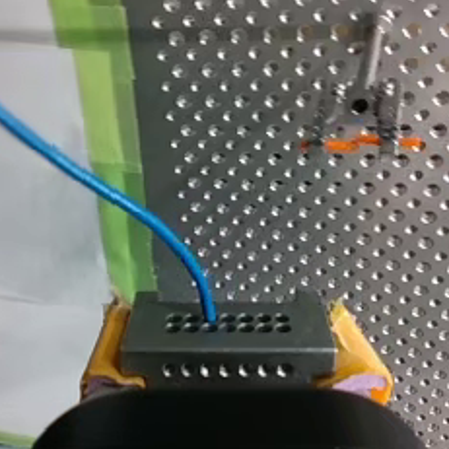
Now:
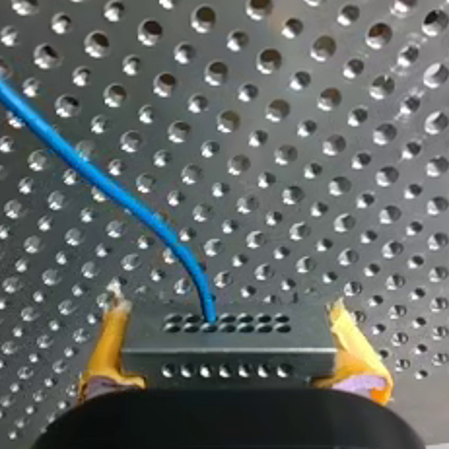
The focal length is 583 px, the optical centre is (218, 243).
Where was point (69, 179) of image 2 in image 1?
hidden
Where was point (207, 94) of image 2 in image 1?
[438, 321]
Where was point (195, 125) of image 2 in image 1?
[426, 332]
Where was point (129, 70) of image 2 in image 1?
[401, 300]
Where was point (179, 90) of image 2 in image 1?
[425, 315]
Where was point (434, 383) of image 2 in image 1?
out of view
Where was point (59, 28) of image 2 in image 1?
[375, 276]
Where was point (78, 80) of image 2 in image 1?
[373, 297]
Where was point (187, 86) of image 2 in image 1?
[429, 315]
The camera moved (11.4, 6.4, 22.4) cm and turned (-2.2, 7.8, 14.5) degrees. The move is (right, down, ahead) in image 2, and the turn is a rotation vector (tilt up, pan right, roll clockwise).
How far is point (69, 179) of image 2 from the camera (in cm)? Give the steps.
Same point in image 1: hidden, so can't triangulate
Depth: about 25.3 cm
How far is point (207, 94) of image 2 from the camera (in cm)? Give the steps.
Same point in image 1: (438, 321)
Lens distortion: small
Without the rotation = (438, 321) rotated by (2.2, -7.8, -14.5) degrees = (361, 251)
Disparity in y = 251 - 94 = 157 px
Pixels from centre = 251 - 243 = 8 px
Depth = (focal length * move down - pixels from centre * move ahead) / disparity = (583 * 6.4 - 8 * 22.4) / 157 = (3731.2 - 179.2) / 157 = 3552 / 157 = 22.6 cm
